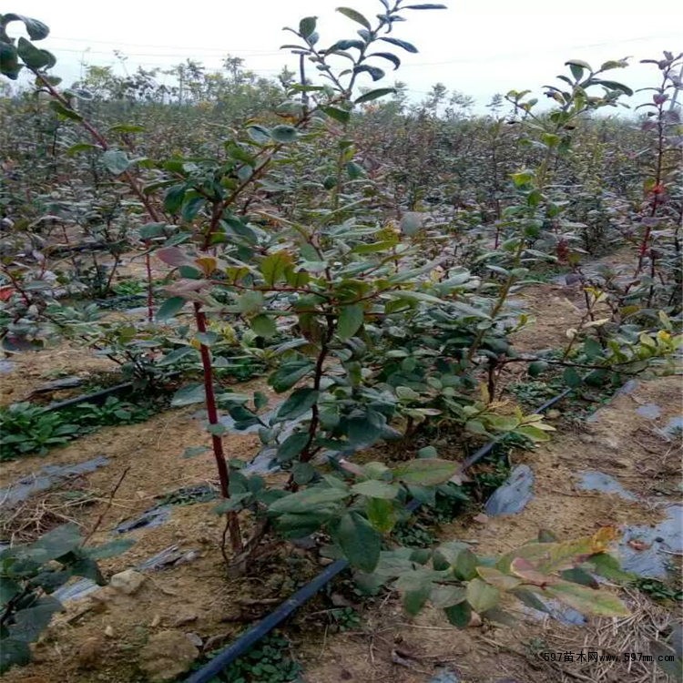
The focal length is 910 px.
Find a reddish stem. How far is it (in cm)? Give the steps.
Location: (216, 438)
Edge pixels: (196, 303), (236, 551)
Size in pixels = √((236 - 196)² + (551 - 303)²) = 251 px
Real size ≈ 23.5 cm
Depth = focal length × real size / size in pixels = 910 × 23.5 / 251 = 85.2 cm
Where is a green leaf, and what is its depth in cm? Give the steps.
Location: (308, 500)
Edge pixels: (268, 508), (350, 494)
Size in pixels = √((350 - 268)² + (508 - 494)²) = 83 px
Real size ≈ 6.3 cm
Depth = focal length × real size / size in pixels = 910 × 6.3 / 83 = 69.1 cm
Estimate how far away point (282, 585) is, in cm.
87.1
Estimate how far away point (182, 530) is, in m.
0.976
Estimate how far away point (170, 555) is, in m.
0.926
